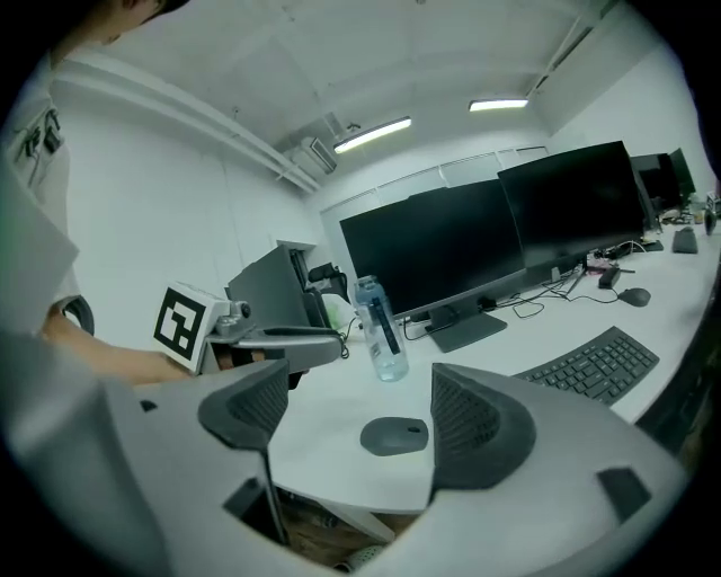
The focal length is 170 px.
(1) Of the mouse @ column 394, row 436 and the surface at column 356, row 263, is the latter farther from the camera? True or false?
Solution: True.
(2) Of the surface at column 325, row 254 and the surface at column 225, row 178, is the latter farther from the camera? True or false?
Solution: False.
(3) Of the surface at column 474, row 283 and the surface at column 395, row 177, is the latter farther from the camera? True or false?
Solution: True.
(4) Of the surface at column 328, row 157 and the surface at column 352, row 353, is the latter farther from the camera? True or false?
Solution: False.
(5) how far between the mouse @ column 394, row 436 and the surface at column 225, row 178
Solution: 99.8 in.
